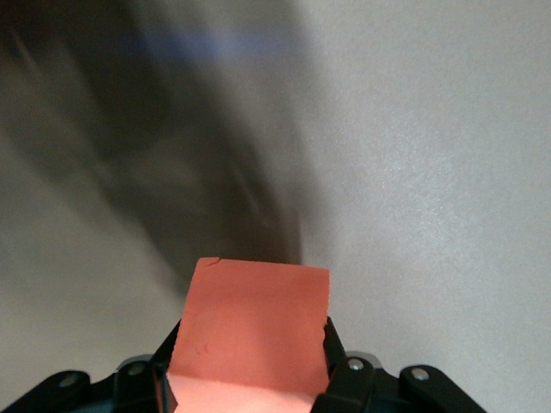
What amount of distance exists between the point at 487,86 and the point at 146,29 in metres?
0.162

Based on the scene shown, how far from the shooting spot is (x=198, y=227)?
0.192 meters

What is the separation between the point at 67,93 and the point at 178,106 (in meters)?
0.057

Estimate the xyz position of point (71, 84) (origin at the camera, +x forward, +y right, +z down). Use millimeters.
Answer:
(172, -103, -61)

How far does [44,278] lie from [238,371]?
161mm

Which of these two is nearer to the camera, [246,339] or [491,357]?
[246,339]

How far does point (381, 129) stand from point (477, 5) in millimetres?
65

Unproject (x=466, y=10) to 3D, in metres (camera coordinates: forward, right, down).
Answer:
(0.149, 0.084, -0.086)

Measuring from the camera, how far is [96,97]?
173 millimetres

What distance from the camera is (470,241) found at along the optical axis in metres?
0.183

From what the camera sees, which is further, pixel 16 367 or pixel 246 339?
pixel 16 367

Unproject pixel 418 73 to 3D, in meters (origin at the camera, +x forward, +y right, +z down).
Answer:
(0.158, 0.066, -0.062)

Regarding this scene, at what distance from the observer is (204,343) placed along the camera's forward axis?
0.403 feet

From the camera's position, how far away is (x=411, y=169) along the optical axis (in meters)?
0.173

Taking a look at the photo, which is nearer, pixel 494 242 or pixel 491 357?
pixel 494 242

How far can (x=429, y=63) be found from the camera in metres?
0.157

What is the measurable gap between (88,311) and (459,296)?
225 millimetres

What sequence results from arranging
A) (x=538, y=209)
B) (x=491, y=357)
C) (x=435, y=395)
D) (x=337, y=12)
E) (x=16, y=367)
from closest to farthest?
(x=435, y=395), (x=337, y=12), (x=538, y=209), (x=491, y=357), (x=16, y=367)

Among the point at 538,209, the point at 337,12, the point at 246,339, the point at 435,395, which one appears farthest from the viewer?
the point at 538,209

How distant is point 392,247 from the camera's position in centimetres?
18.7

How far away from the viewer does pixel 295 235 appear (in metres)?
0.189

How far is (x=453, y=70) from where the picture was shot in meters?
0.157

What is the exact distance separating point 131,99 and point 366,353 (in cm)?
19.7
